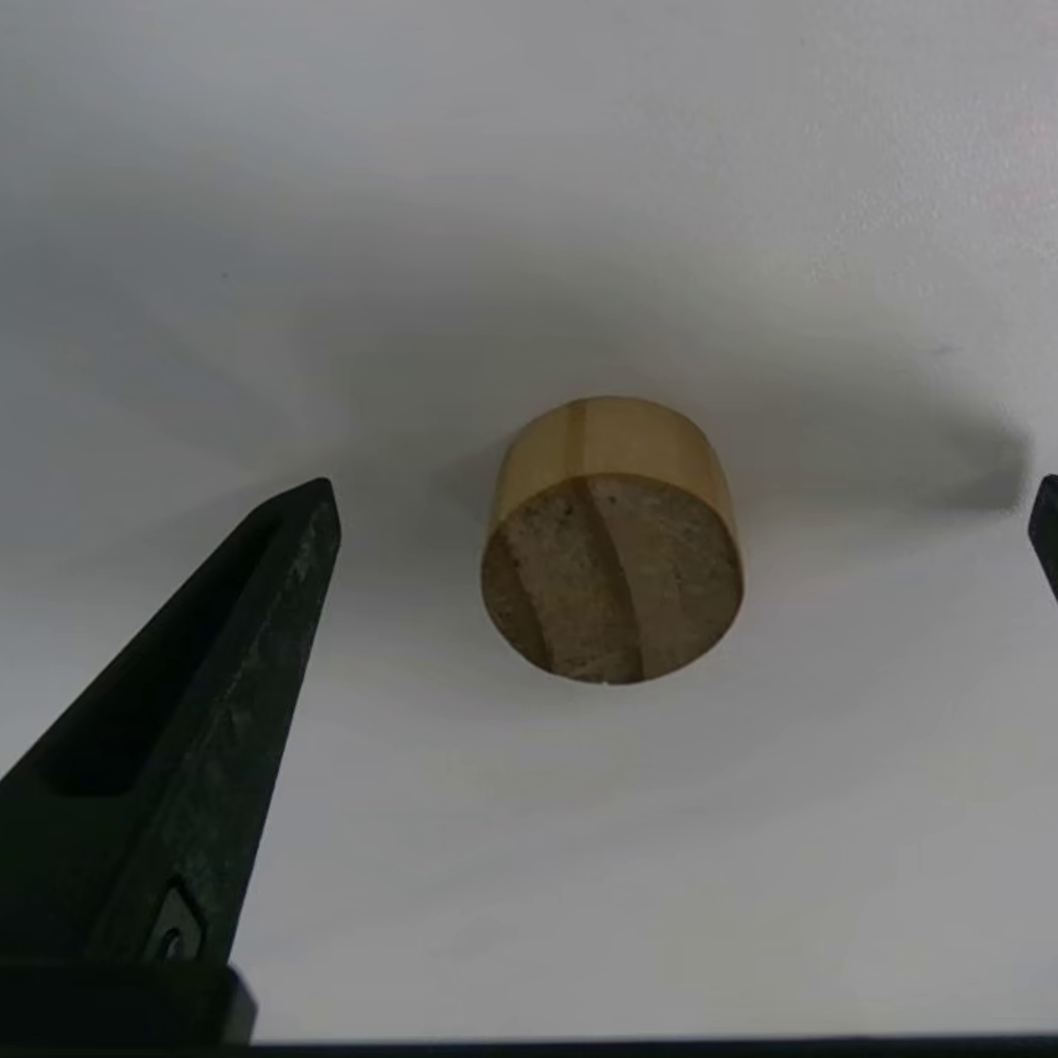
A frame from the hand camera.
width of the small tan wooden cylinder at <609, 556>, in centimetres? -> Around 2.9 centimetres across.
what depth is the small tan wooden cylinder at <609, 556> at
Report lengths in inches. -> 4.5 inches.
